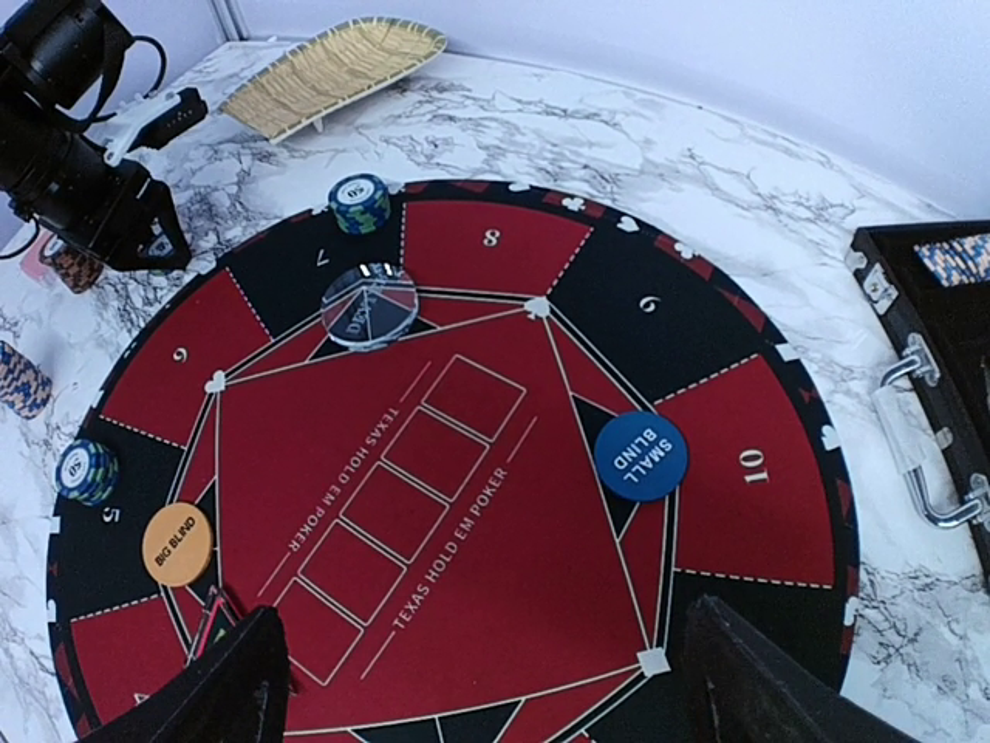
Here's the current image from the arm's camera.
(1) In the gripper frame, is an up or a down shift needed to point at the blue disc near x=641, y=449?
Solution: down
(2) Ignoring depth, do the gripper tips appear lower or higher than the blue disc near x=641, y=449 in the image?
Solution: lower
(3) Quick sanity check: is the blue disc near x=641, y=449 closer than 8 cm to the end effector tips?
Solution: no
